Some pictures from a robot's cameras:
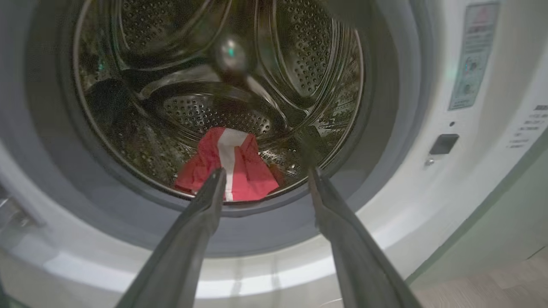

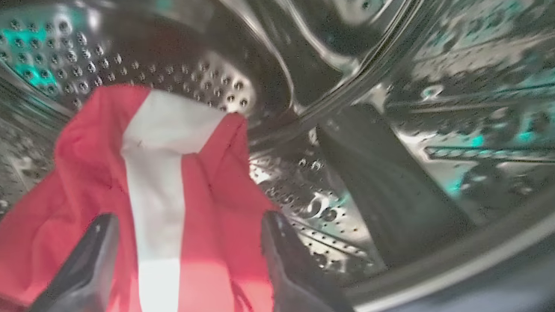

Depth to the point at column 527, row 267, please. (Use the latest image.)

Close to 14.7 centimetres.

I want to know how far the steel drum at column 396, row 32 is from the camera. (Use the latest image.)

The camera is 40.8 centimetres from the steel drum at column 396, row 32.

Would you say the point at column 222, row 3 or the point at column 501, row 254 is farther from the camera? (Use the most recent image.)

That's the point at column 222, row 3.

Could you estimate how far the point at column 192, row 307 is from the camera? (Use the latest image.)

Around 12.3 centimetres.

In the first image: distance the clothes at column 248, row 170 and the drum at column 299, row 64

About 31.2 centimetres, straight-line.

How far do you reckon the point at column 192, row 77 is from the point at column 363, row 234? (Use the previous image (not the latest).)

Estimated: 50.0 centimetres.

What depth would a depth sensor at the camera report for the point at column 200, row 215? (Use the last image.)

Roughly 13.5 centimetres from the viewpoint.

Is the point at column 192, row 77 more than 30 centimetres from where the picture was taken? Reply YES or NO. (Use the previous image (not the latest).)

YES.

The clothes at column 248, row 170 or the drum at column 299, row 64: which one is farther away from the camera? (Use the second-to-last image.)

The drum is further away.

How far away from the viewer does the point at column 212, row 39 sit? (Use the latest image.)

Close to 36.8 centimetres.

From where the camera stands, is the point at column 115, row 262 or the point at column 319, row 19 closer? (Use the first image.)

The point at column 115, row 262 is nearer the lens.

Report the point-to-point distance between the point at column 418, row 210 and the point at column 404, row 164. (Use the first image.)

Just about 8.0 centimetres.

